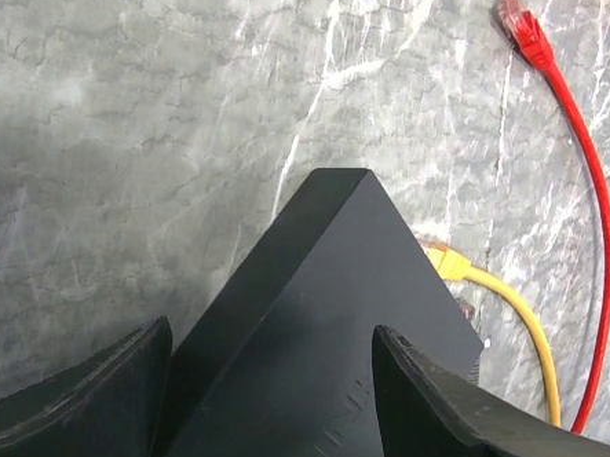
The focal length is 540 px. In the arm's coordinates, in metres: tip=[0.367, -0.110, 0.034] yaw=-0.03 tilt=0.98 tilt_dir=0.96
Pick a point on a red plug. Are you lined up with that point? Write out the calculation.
Red plug: pixel (522, 28)
Spot straight below the gripper: (268, 335)
Error right in the image ≈ 0.146 m
Error up in the image ≈ 0.116 m
Image right, in the arm's axes = (cos(yaw), sin(yaw)) = (cos(-0.03), sin(-0.03)) = (1.000, -0.030)
Image up, in the arm's axes = (-sin(yaw), cos(yaw)) = (0.030, 1.000)
Move = error right × image right + error up × image up = 0.146 × (1.000, -0.030) + 0.116 × (0.030, 1.000) = (0.149, 0.112) m
New position = tip + move = (0.367, -0.110) + (0.149, 0.112) = (0.516, 0.002) m
Distance to move = √(0.149² + 0.112²) = 0.186 m
Lined up (within 0.02 m)? 0.186 ≥ 0.02, so no
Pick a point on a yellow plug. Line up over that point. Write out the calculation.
Yellow plug: pixel (452, 267)
Spot straight below the gripper: (268, 335)
Error right in the image ≈ 0.111 m
Error up in the image ≈ 0.011 m
Image right, in the arm's axes = (cos(yaw), sin(yaw)) = (cos(-0.03), sin(-0.03)) = (1.000, -0.030)
Image up, in the arm's axes = (-sin(yaw), cos(yaw)) = (0.030, 1.000)
Move = error right × image right + error up × image up = 0.111 × (1.000, -0.030) + 0.011 × (0.030, 1.000) = (0.111, 0.008) m
New position = tip + move = (0.367, -0.110) + (0.111, 0.008) = (0.478, -0.102) m
Distance to move = √(0.111² + 0.008²) = 0.111 m
Lined up before moving (within 0.02 m)? 0.111 ≥ 0.02, so no
